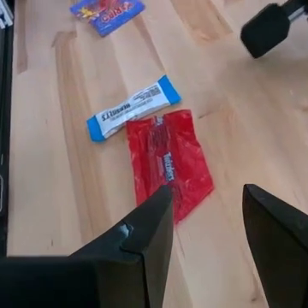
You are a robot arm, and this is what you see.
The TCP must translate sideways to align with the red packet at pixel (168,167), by 2.7 centimetres to the left.
